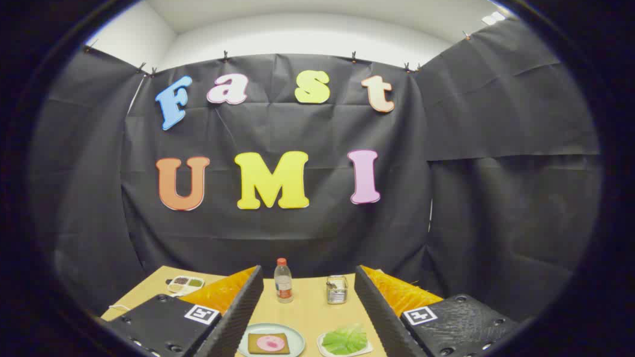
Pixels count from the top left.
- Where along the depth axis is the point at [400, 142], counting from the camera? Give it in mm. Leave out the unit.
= 982
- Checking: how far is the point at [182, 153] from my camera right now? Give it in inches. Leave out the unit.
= 32.1
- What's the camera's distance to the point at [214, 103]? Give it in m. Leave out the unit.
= 0.850
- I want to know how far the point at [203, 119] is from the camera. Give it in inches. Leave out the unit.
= 33.1
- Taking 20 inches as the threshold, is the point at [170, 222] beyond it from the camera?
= yes
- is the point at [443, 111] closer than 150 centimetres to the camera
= yes
